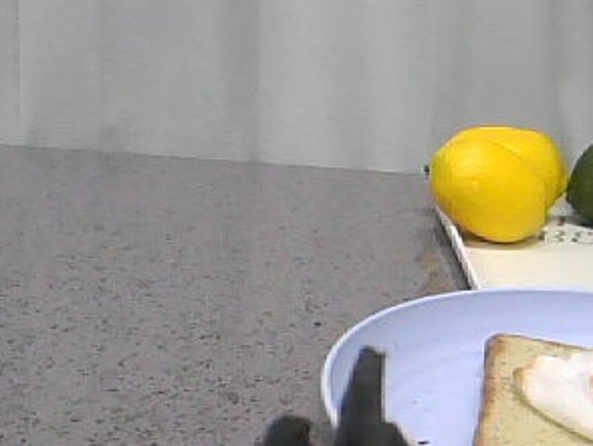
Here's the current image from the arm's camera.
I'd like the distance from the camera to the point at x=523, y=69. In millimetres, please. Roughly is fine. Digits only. 775
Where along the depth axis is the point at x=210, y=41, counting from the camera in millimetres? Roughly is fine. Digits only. 765
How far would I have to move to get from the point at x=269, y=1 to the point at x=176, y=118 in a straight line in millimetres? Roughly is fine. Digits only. 115
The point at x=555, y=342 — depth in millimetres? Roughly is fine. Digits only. 391
